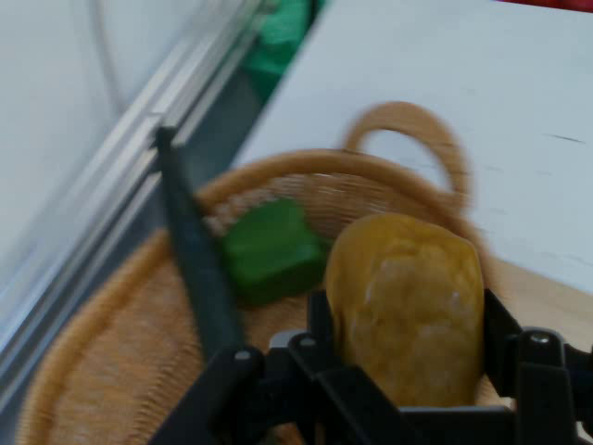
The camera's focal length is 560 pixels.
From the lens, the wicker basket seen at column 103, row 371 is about 427 millimeters away.
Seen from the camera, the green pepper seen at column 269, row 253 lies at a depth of 421 millimeters.
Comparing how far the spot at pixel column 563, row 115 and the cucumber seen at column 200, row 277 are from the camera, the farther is the spot at pixel column 563, row 115.
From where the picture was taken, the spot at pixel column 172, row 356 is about 438 millimeters away.
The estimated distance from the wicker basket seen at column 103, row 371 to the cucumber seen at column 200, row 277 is 109 millimeters.
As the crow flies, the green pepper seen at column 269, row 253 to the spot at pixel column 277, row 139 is 207 millimeters.
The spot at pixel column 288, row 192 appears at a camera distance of 465 millimeters.
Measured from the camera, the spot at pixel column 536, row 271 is 451 millimeters away.
